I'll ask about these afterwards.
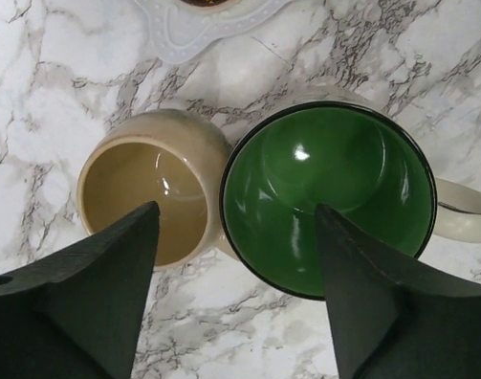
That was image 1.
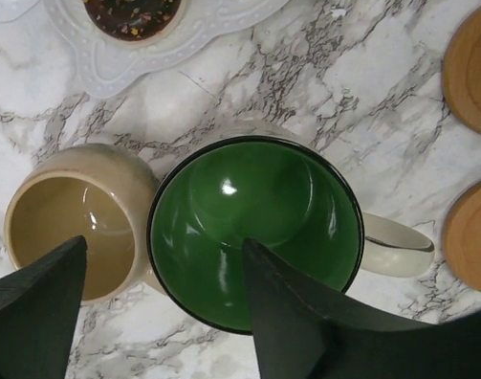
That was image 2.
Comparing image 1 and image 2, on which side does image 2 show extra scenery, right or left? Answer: right
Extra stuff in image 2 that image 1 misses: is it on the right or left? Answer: right
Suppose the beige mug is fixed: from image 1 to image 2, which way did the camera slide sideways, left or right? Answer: right
